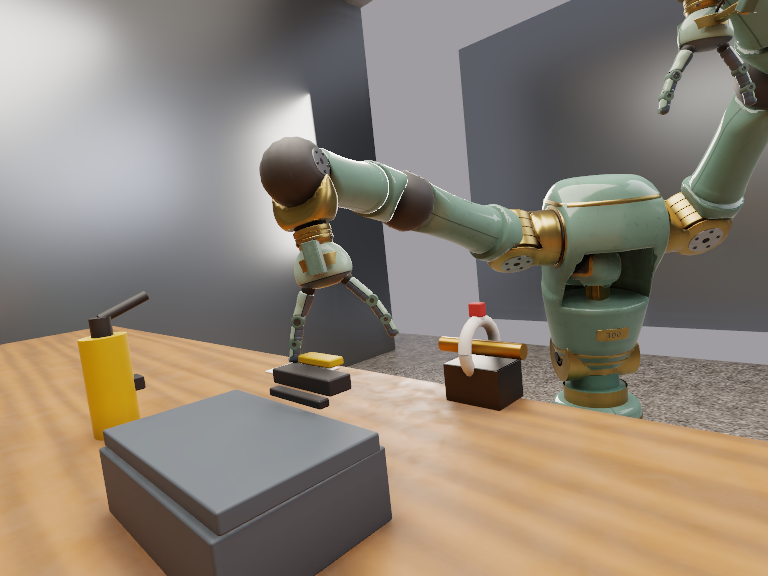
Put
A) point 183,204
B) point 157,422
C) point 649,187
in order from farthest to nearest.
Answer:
1. point 183,204
2. point 649,187
3. point 157,422

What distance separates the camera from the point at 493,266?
838 mm

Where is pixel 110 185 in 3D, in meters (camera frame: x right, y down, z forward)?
(-1.534, -0.575, 2.590)

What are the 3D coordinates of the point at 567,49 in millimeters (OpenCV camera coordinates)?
(1703, -2213, 4284)

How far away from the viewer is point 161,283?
2.784 metres

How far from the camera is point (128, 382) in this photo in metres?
0.605

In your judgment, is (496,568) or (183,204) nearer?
(496,568)

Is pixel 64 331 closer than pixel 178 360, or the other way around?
pixel 178 360

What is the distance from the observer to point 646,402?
247.2cm

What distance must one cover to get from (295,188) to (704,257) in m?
4.308

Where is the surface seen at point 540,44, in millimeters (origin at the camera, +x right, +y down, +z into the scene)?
(1508, -2346, 4449)

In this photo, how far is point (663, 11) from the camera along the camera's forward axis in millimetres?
3734

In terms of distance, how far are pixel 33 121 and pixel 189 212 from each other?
872 mm

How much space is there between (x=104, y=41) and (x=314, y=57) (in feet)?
4.959

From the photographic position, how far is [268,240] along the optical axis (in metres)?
3.309

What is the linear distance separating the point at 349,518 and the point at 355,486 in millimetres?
22

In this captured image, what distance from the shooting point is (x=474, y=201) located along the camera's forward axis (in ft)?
17.068

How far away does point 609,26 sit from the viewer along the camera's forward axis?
401.8 cm

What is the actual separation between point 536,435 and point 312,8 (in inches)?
155.82

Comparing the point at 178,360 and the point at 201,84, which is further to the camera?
the point at 201,84

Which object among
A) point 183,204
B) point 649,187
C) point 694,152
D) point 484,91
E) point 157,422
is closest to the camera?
point 157,422

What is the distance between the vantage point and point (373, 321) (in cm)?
405.6

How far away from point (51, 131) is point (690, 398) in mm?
3643
